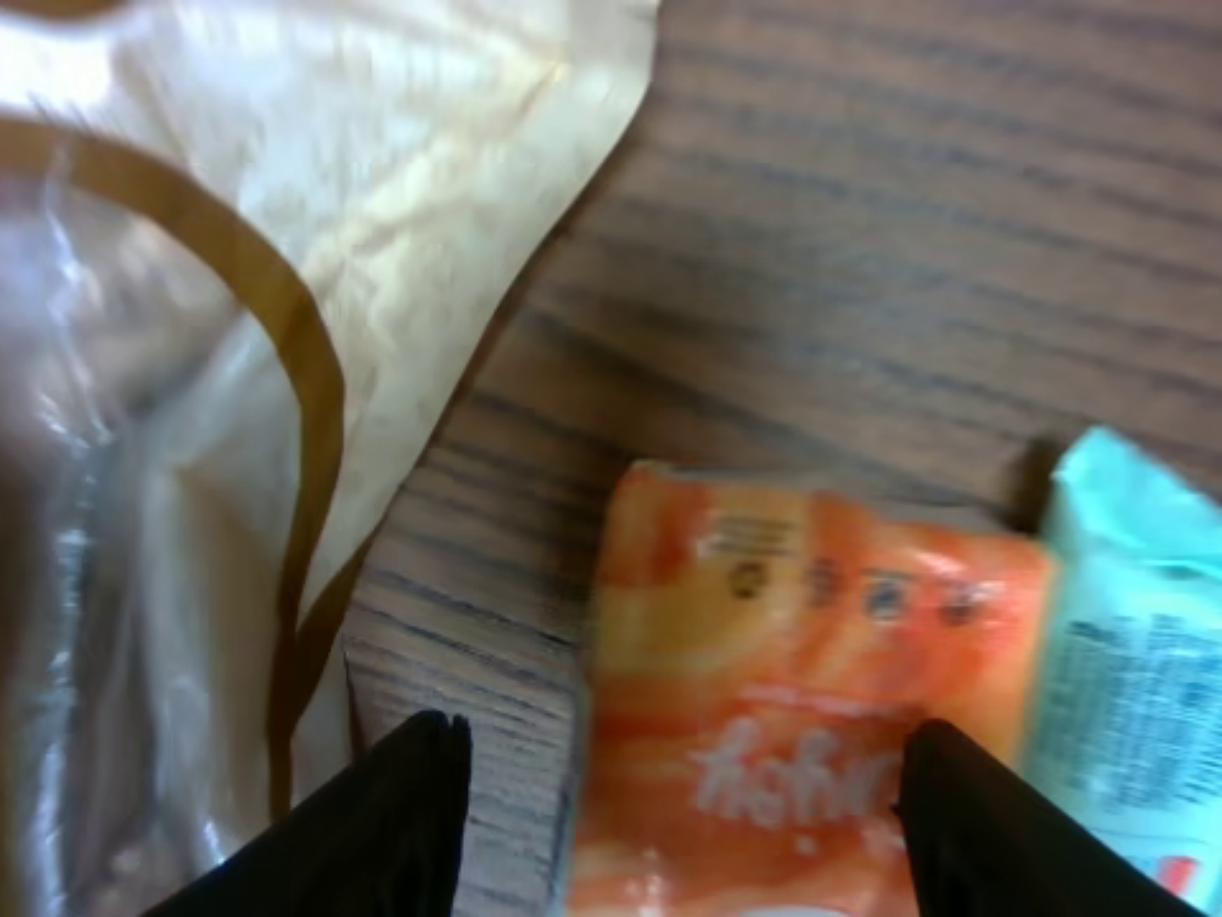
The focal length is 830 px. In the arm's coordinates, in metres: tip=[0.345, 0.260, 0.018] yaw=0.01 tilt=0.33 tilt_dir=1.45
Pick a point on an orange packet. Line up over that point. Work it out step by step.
Orange packet: pixel (813, 625)
Spot straight below the gripper: (687, 758)
Error right in the image ≈ 0.014 m
Error up in the image ≈ 0.016 m
Image right, in the arm's axes = (cos(yaw), sin(yaw)) = (cos(0.01), sin(0.01)) = (1.000, 0.010)
Image up, in the arm's axes = (-sin(yaw), cos(yaw)) = (-0.010, 1.000)
Move = error right · image right + error up · image up = 0.014 · (1.000, 0.010) + 0.016 · (-0.010, 1.000) = (0.014, 0.016) m
Target = tip + move = (0.345, 0.260) + (0.014, 0.016) = (0.359, 0.276) m
Distance to move = √(0.014² + 0.016²) = 0.021 m
Already lined up (within 0.02 m)? 0.021 ≥ 0.02, so no
